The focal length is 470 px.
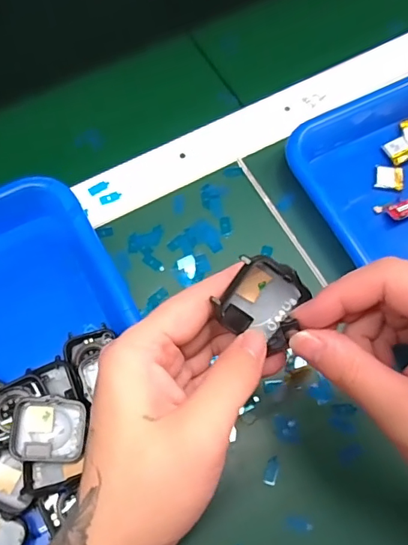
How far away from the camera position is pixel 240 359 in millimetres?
204

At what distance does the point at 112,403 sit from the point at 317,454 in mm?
178

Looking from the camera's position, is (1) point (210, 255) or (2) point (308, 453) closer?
(2) point (308, 453)

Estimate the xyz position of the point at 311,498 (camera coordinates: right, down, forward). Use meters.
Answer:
(0.070, 0.147, 0.295)

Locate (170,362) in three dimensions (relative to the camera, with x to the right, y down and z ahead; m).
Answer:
(-0.015, 0.039, 0.203)

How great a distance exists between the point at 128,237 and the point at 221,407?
20.0 cm

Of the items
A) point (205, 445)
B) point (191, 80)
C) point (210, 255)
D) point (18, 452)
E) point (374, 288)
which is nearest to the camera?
point (205, 445)

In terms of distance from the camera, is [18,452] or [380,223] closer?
[18,452]

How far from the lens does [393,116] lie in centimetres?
39.7

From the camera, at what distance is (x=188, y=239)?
36.0cm

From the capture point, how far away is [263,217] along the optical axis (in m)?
0.370

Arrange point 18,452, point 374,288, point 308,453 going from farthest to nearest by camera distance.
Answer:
point 308,453
point 18,452
point 374,288

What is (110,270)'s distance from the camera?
318 mm

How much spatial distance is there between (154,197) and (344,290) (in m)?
0.208

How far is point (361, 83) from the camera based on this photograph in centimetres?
40.9

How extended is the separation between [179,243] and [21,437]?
173mm

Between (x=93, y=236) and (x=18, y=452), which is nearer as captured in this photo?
(x=18, y=452)

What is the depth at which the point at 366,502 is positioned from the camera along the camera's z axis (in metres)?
0.290

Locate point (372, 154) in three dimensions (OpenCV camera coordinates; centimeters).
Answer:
(13.4, -9.2, 38.9)

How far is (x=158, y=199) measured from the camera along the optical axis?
14.72 inches

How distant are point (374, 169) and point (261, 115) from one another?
0.103m

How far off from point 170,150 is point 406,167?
186 millimetres

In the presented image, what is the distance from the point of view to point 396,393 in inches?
7.62
